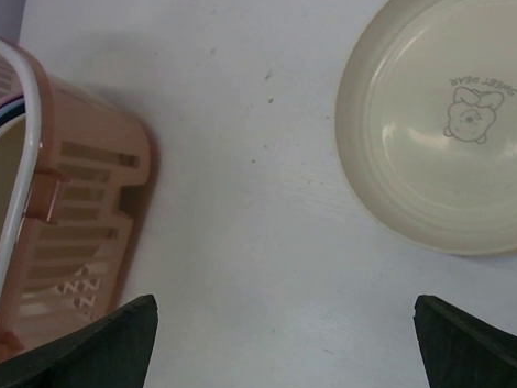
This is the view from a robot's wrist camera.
The vertical direction in the picture that takes the rack @ column 75, row 191 to the cream plate @ column 493, row 103 is up.
Which way the rack @ column 75, row 191 moves to reach the cream plate @ column 493, row 103, left or right in the image: right.
the depth move for the rack @ column 75, row 191 to reach the cream plate @ column 493, row 103, relative to the camera, is closer
